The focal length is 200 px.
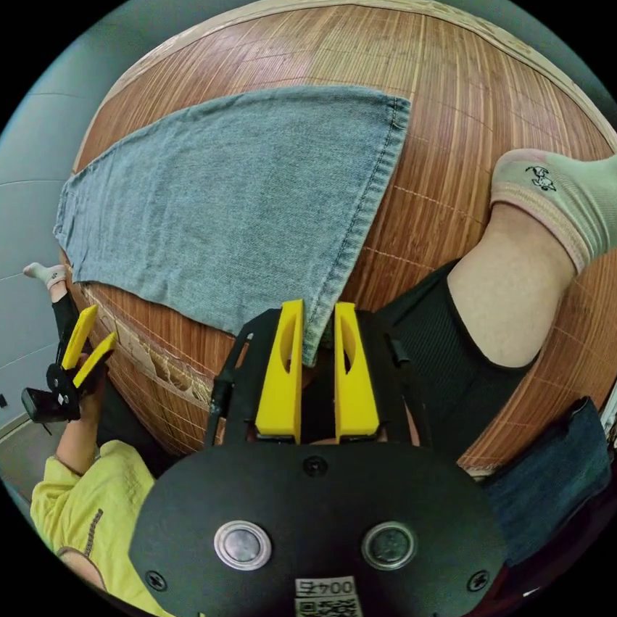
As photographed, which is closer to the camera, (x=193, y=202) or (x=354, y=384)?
(x=354, y=384)

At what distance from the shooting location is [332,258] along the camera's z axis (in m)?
0.150

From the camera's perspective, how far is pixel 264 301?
171 mm

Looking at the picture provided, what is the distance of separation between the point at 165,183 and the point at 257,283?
0.602 ft

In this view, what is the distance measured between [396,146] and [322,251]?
10.3 cm

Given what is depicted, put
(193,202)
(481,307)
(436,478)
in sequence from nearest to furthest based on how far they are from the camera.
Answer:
(436,478)
(481,307)
(193,202)

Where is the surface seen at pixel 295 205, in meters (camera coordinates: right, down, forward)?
(-0.011, -0.083, 0.150)

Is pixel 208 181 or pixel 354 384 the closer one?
pixel 354 384

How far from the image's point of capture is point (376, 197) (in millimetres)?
131

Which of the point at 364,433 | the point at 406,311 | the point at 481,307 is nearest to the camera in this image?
the point at 364,433

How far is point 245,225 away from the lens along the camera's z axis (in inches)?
6.50

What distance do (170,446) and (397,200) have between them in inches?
23.19

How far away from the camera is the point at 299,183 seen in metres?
0.145

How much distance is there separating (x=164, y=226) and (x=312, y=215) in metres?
0.180

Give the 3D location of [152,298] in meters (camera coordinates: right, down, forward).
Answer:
(-0.198, -0.014, 0.213)

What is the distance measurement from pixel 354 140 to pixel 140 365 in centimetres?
42.3

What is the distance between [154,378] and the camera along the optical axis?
0.865 feet

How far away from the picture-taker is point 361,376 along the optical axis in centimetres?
7.4

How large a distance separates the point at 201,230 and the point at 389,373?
0.204m

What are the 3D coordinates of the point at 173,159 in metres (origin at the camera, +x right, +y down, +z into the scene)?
(-0.165, -0.179, 0.173)

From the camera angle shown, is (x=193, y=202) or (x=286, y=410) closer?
(x=286, y=410)

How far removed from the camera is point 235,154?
15.3 cm

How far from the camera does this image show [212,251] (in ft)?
0.588
